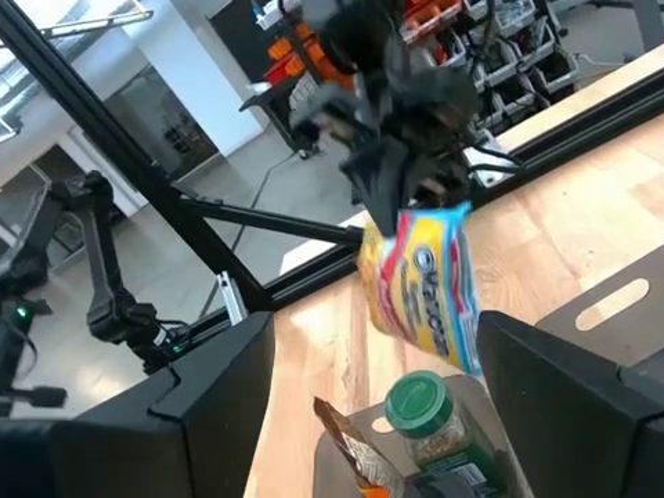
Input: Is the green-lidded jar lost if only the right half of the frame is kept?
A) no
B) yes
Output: A
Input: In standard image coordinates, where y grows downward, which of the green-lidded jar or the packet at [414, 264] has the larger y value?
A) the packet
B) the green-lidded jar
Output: B
